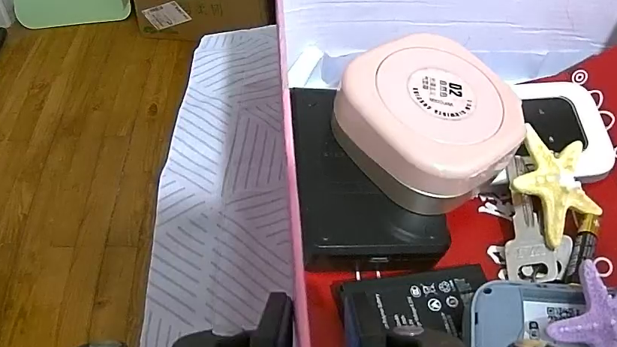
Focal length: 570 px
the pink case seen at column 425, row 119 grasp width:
0.073 metres
